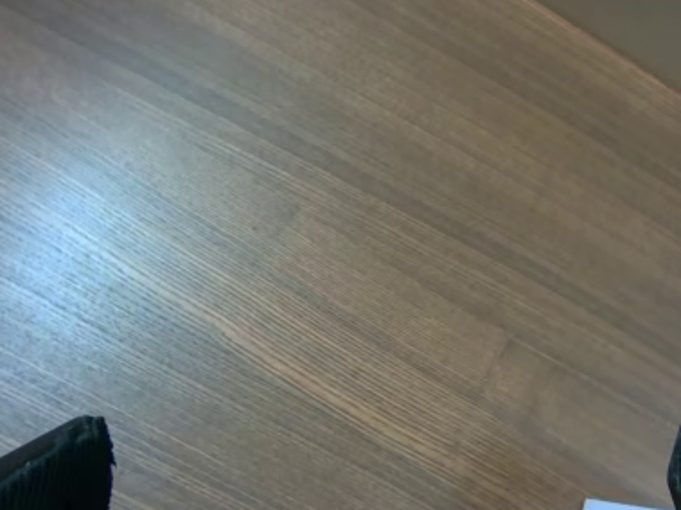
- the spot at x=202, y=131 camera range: 40.2 cm
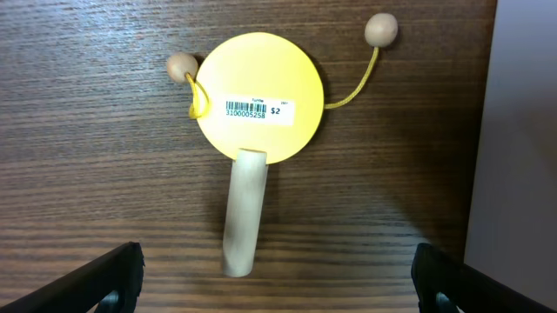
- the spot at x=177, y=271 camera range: 14.6 cm
